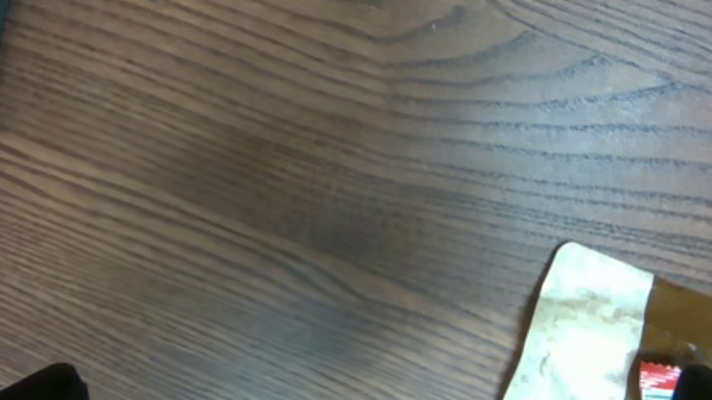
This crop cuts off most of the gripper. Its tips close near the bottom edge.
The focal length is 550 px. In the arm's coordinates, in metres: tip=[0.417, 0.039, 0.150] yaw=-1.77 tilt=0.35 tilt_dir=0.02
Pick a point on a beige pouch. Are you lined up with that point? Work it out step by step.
Beige pouch: pixel (589, 370)
Going straight down, the gripper lands at: (396, 237)
Offset right in the picture ≈ 0.088 m
Offset up in the picture ≈ -0.058 m
Picture right, in the arm's axes = (cos(yaw), sin(yaw)) = (cos(-1.77), sin(-1.77)) = (-0.198, -0.980)
Picture up, in the arm's axes = (-sin(yaw), cos(yaw)) = (0.980, -0.198)
Move = offset right × picture right + offset up × picture up = 0.088 × (-0.198, -0.980) + (-0.058) × (0.980, -0.198) = (-0.074, -0.075) m
New position = tip + move = (0.417, 0.039) + (-0.074, -0.075) = (0.343, -0.036) m
Length of the move = √((-0.074)² + (-0.075)²) = 0.105 m
Lined up (within 0.02 m)? 0.105 ≥ 0.02, so no
